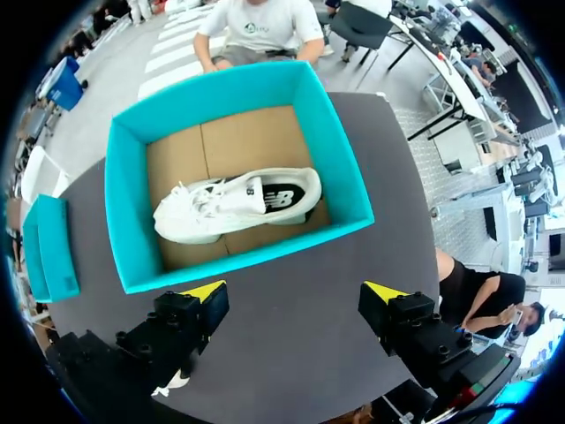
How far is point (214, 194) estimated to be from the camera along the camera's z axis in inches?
9.48

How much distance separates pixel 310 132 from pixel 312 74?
116mm

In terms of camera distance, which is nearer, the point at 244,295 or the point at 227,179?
the point at 227,179

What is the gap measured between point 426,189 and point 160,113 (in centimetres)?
190.5

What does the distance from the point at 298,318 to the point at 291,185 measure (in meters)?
0.26

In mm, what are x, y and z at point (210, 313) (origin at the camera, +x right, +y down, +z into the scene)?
(-45, 51, 82)

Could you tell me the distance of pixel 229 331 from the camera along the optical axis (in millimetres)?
316

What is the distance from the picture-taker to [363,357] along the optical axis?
36.4cm

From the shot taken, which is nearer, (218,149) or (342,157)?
(342,157)

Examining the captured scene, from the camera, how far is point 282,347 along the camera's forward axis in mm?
333

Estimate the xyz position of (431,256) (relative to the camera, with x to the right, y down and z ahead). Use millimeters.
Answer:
(394, 113, 425)

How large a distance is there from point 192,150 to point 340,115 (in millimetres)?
351

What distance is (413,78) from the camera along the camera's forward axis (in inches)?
64.59

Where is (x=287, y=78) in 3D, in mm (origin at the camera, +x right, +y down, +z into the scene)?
(-14, -258, 275)

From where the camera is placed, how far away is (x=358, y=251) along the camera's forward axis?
1.246 feet

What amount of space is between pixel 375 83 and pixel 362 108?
166.3cm

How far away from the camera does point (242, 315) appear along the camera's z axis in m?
0.33

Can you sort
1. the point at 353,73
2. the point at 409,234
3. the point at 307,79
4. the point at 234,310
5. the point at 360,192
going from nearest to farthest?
the point at 360,192
the point at 307,79
the point at 234,310
the point at 409,234
the point at 353,73

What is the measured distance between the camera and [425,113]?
1.58 metres

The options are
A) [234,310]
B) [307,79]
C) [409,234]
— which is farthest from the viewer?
[409,234]

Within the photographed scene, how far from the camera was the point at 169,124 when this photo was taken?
0.912 feet

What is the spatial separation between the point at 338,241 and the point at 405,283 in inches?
9.22

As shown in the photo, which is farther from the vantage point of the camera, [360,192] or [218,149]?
[218,149]
